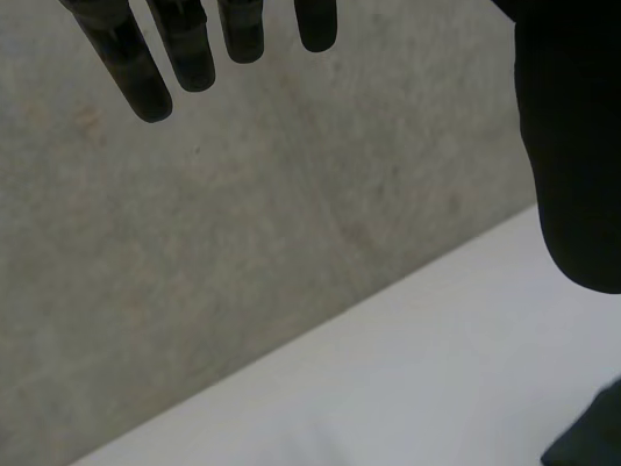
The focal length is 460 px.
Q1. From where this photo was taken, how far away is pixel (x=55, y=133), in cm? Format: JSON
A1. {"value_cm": 60.0}

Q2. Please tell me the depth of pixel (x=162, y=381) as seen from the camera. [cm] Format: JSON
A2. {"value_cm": 66.4}

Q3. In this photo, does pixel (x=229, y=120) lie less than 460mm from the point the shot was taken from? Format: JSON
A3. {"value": false}

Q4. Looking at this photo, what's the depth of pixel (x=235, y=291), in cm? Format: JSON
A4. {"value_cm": 68.2}

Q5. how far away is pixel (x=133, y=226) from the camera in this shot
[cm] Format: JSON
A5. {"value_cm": 63.6}

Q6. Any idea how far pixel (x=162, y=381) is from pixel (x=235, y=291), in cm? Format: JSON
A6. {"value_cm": 16.3}

